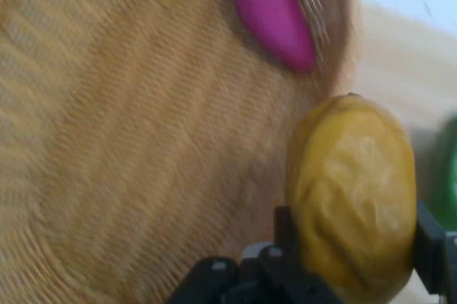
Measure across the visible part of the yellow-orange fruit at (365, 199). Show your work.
Actual span ≈ 4.2 cm
Edge pixels: (287, 203), (416, 198)
Apparent span = sqrt((416 - 287)^2 + (203 - 198)^2) = 129 px
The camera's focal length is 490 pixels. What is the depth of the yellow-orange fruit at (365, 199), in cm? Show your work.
Depth = focal length * actual span / apparent span = 490 * 4.2 / 129 = 16.0 cm
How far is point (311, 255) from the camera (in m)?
0.156
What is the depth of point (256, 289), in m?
0.128
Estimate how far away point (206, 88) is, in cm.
38.3
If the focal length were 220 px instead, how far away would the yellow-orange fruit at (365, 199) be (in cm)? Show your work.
Depth = focal length * actual span / apparent span = 220 * 4.2 / 129 = 7.2 cm
